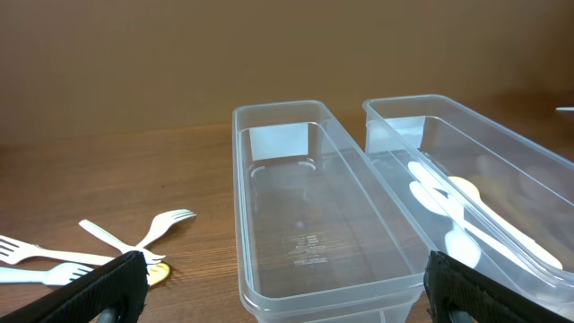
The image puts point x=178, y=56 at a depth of 530 mm.
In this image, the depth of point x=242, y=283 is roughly 178 mm.
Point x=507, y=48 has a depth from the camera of 637 mm.
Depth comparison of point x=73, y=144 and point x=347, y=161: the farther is point x=73, y=144.
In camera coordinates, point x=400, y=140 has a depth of 328 mm.
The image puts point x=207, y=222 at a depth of 359 mm.
